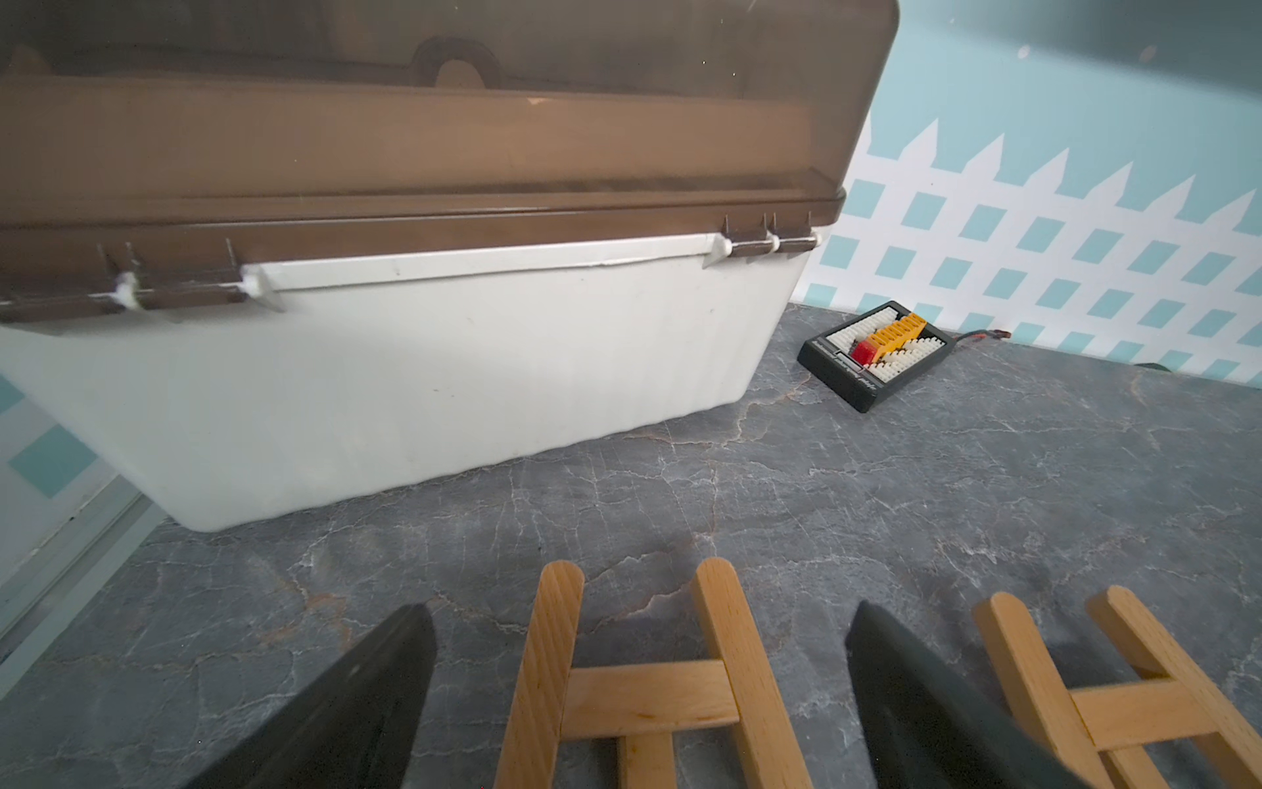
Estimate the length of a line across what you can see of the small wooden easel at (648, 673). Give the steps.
Physical size ~ 9.4 cm
Opposite edges: (518, 673), (771, 673)
Size in pixels = 771 - 518 = 253 px
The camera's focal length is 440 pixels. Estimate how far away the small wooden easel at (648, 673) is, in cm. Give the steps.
Distance from the camera = focal length * physical size / size in pixels = 440 * 9.4 / 253 = 16.3 cm
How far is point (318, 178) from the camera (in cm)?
13.2
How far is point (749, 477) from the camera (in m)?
0.272
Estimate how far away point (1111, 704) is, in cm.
18.1
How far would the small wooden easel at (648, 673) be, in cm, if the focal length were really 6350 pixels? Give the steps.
Distance from the camera = focal length * physical size / size in pixels = 6350 * 9.4 / 253 = 235.9 cm
